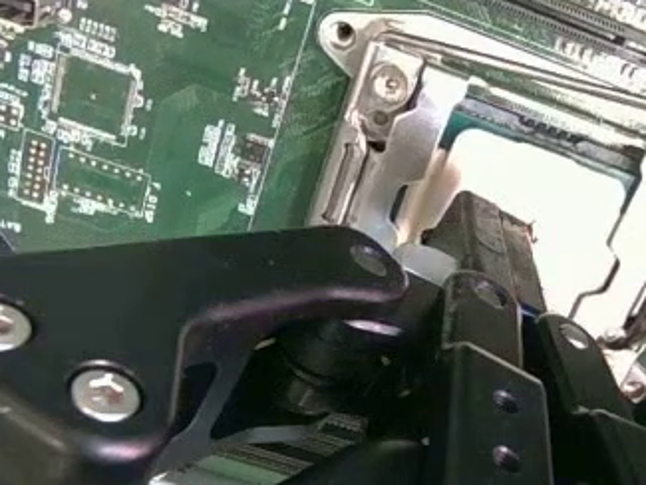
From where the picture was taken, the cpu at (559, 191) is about 0.163 m away.
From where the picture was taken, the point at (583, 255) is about 0.170 m away.
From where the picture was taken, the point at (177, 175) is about 0.182 m away.
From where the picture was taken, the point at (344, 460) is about 0.082 m away.
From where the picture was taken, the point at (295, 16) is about 0.165 m away.
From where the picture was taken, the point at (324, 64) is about 0.168 m away.
